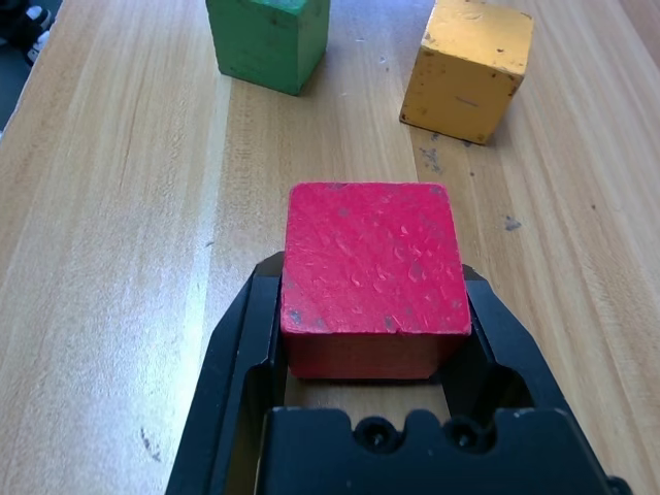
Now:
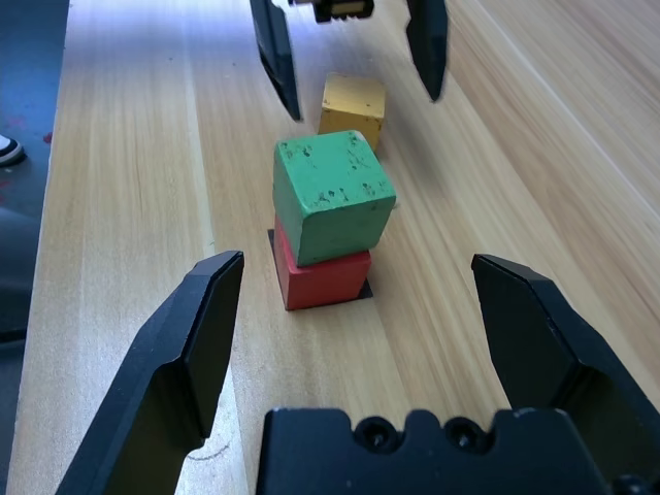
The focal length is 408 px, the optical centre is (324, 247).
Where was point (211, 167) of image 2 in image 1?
[238, 125]
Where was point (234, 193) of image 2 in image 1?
[262, 168]
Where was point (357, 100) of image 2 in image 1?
[481, 41]
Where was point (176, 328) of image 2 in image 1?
on the gripper
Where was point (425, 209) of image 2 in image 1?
[563, 238]
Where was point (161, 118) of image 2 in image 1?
[187, 46]
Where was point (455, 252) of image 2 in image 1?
[608, 323]
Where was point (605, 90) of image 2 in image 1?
out of view
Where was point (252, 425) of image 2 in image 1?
out of view
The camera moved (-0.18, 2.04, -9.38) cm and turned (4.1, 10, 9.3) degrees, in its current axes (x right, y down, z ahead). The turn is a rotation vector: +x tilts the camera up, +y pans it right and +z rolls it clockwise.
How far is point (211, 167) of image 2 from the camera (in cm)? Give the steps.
Same point in image 1: (238, 125)
Lens distortion: small
With the camera's turn undone = (238, 125) rotated by (-4.1, -10, -9.3) degrees = (145, 172)
Parallax in x = 145 - 211 = -66 px
Pixels from centre = 145 - 324 = -179 px
Depth = (focal length · move right - pixels from centre · move ahead) / parallax = (408 · (-0.18) - (-179) · (-9.38)) / (-66) = (-73.44 - 1679.02) / (-66) = -1752.46 / (-66) = 26.6 cm
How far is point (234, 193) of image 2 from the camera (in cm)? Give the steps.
Same point in image 1: (262, 168)
Lens distortion: small
With the camera's turn undone = (262, 168) rotated by (-4.1, -10, -9.3) degrees = (177, 212)
Parallax in x = 177 - 234 = -57 px
Pixels from centre = 177 - 324 = -147 px
Depth = (focal length · move right - pixels from centre · move ahead) / parallax = (408 · (-0.18) - (-147) · (-9.38)) / (-57) = (-73.44 - 1378.86) / (-57) = -1452.3 / (-57) = 25.5 cm
